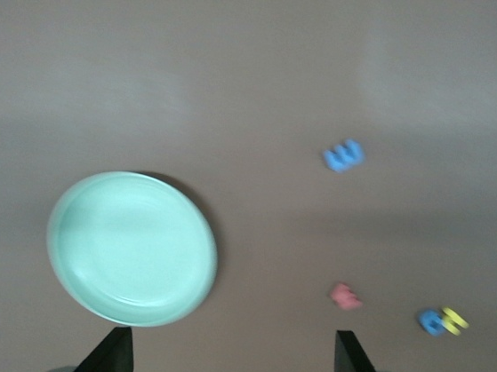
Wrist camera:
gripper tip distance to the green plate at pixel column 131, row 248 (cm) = 31
